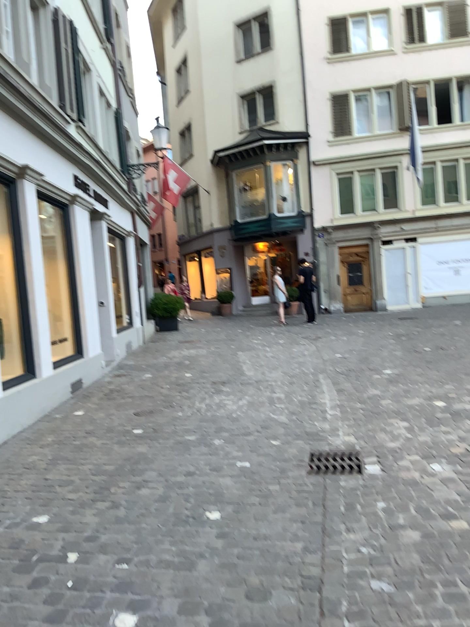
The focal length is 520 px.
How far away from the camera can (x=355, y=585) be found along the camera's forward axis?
2.18 m

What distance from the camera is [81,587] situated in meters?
2.28

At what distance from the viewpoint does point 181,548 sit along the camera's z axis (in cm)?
257

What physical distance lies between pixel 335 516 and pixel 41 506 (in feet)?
5.74

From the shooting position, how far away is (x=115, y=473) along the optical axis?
3.70 meters

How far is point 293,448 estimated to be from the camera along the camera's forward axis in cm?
407

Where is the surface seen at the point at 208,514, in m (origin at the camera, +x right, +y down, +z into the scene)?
(-0.15, 1.17, 2.95)

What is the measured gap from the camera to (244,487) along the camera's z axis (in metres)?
3.34

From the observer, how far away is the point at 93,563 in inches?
97.4

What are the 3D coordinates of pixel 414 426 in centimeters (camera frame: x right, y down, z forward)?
(148, 98, 429)

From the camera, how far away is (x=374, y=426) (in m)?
4.42

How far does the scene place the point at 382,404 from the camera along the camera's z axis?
4.98 metres

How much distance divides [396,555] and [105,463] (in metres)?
2.30

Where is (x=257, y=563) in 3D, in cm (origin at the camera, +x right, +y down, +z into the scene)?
(11, 118, 241)
